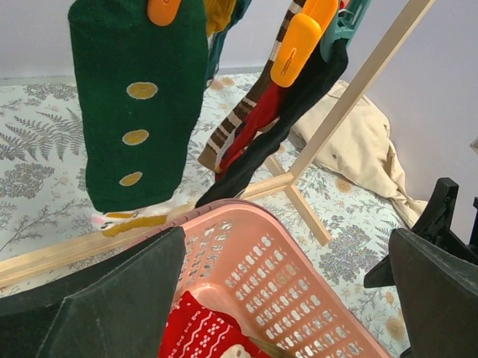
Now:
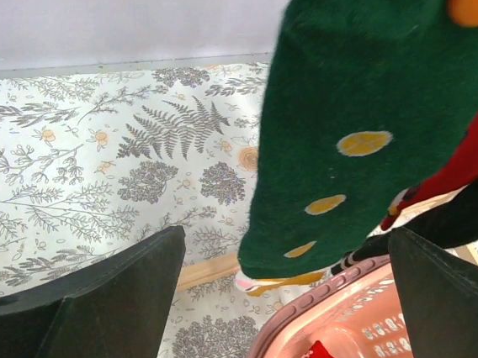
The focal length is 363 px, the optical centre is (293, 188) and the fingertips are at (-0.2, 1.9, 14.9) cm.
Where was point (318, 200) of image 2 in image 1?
[128, 132]
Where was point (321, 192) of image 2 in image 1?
[127, 125]
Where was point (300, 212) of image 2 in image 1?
[118, 141]
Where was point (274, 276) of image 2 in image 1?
[120, 209]
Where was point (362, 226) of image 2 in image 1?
[171, 161]
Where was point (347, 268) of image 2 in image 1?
[189, 212]
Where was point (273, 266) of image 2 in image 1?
[115, 197]
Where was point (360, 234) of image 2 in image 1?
[174, 168]
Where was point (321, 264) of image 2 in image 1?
[157, 199]
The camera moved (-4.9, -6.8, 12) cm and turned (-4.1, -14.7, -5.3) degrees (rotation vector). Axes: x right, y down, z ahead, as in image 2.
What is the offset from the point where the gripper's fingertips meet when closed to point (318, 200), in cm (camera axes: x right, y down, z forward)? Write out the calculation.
In image 1: (128, 132)
Lens distortion: small
Without the rotation = (128, 132) rotated by (4.1, 14.7, 5.3) degrees = (236, 100)
Parallax in y = 100 - 200 = -100 px
Pixels from centre = 100 - 188 = -88 px
Depth = (focal length × move down - pixels from centre × move ahead) / parallax = (363 × (-6.8) - (-88) × 12) / (-100) = (-2468.4 - (-1056)) / (-100) = -1412.4 / (-100) = 14.1 cm
Right of the camera = (x - centre x) × depth / focal length = (318 - 293) × 14.1 / 363 = 1.0 cm
Down from the camera = (y - centre y) × depth / focal length = (200 - 188) × 14.1 / 363 = 0.5 cm
From the fingertips = (right, down, depth) - fingertips = (1.0, 0.5, 14.1) - (-0.2, 1.9, 14.9) = (1.2, -1.4, -0.8) cm
Would the fingertips close on that exact spot? maybe
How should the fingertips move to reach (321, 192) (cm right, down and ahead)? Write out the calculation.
In image 1: (127, 125)
Lens distortion: small
Without the rotation = (127, 125) rotated by (4.1, 14.7, 5.3) degrees = (235, 94)
Parallax in y = 94 - 192 = -98 px
Pixels from centre = 94 - 188 = -94 px
Depth = (focal length × move down - pixels from centre × move ahead) / parallax = (363 × (-6.8) - (-94) × 12) / (-98) = (-2468.4 - (-1128)) / (-98) = -1340.4 / (-98) = 13.7 cm
Right of the camera = (x - centre x) × depth / focal length = (321 - 293) × 13.7 / 363 = 1.1 cm
Down from the camera = (y - centre y) × depth / focal length = (192 - 188) × 13.7 / 363 = 0.2 cm
From the fingertips = (right, down, depth) - fingertips = (1.1, 0.2, 13.7) - (-0.2, 1.9, 14.9) = (1.3, -1.7, -1.2) cm
Would the fingertips close on that exact spot? no
